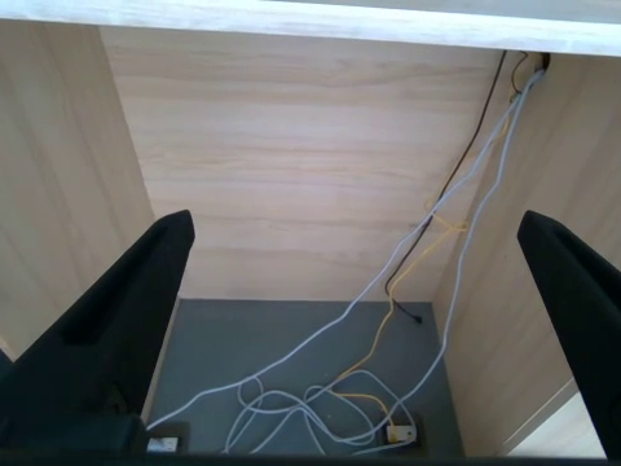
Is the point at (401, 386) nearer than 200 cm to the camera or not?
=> yes
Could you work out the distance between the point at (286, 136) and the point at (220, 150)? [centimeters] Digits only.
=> 14
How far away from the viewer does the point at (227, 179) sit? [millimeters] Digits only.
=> 972
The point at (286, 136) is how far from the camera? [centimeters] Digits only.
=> 90
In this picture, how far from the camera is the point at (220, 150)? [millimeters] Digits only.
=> 922
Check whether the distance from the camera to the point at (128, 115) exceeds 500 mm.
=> yes
